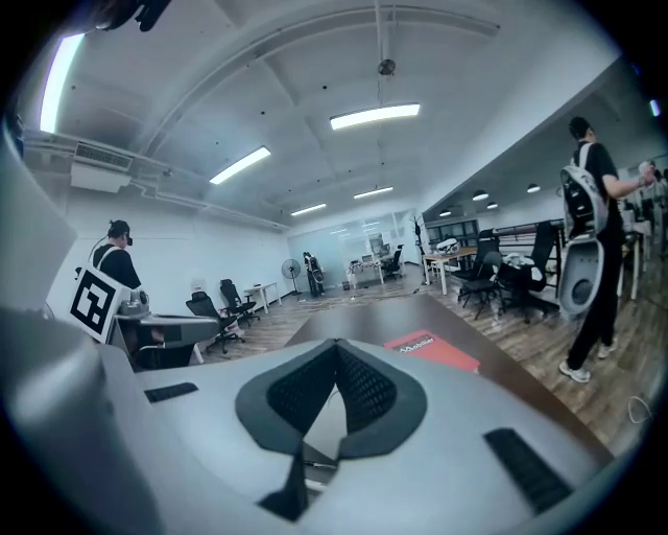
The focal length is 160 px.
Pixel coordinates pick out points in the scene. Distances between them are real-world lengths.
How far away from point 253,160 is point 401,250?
13.731 ft

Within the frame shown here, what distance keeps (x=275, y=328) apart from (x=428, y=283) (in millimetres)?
3362

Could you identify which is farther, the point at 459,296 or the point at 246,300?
the point at 246,300

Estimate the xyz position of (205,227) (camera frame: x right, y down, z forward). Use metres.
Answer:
(-2.920, -0.835, 2.841)

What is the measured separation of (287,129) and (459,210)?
6.101 m

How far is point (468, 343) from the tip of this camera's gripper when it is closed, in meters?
0.534

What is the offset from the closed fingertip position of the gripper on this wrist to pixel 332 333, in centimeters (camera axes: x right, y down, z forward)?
(-1.3, 26.6, 58.5)

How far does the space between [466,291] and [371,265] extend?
2632mm

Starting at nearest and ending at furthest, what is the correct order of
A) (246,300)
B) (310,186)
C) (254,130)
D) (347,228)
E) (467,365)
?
(467,365), (254,130), (246,300), (310,186), (347,228)

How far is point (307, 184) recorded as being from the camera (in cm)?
430.3

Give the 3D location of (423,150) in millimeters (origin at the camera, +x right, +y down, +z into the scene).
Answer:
(2211, -2916, 3206)

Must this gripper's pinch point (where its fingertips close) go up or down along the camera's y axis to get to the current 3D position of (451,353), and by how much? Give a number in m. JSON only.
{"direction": "down", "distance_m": 0.181}

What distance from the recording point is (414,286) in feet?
11.177

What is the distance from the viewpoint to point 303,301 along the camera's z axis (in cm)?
433.8

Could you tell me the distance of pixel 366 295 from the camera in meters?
3.739

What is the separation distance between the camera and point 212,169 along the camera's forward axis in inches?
97.76

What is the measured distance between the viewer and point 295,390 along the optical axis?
0.061 m

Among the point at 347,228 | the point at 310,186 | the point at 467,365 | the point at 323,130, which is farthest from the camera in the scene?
the point at 347,228

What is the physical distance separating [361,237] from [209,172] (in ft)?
14.707

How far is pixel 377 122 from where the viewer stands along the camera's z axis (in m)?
2.335

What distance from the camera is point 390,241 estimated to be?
16.285 feet

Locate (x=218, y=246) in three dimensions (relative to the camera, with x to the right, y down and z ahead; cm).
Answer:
(-274.5, -43.8, 314.2)

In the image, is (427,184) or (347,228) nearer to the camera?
(427,184)

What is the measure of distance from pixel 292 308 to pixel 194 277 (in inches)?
91.48

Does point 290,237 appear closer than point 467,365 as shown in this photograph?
No

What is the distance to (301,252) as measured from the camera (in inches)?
213.01

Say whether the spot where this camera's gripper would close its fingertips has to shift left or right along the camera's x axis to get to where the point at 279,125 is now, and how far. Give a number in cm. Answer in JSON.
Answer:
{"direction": "left", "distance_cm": 97.2}
